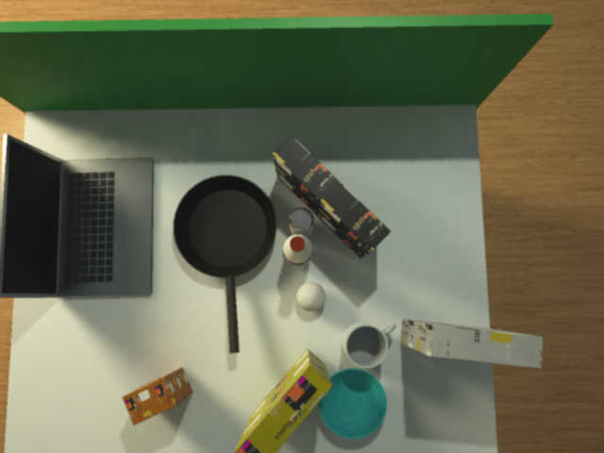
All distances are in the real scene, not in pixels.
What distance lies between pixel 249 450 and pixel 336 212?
46.4 cm

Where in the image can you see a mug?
[366, 343]

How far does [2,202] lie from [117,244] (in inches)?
10.41

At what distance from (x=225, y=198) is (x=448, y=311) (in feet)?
1.94

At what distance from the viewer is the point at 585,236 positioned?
2018 mm

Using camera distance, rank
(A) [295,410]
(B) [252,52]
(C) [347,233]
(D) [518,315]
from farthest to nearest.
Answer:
(D) [518,315] → (C) [347,233] → (B) [252,52] → (A) [295,410]

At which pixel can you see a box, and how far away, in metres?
[158,395], 1.031 metres

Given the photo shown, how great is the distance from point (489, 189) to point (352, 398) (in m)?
1.21

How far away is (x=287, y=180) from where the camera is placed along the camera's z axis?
1.17 m

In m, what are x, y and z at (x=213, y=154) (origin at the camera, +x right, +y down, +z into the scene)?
(-0.215, -0.176, 1.256)

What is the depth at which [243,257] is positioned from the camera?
1.22m

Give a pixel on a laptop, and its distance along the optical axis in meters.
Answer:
[75, 225], 1.220 meters

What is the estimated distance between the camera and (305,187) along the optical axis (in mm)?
1047

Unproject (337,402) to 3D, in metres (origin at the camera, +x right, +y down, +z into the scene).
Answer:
(0.080, 0.400, 1.170)

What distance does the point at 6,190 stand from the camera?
1.03 meters

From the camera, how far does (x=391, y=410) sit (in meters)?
1.17

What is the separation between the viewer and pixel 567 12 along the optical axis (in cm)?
214.9

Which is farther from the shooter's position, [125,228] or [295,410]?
[125,228]

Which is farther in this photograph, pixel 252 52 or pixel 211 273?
pixel 211 273

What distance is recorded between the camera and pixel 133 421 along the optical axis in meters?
1.02
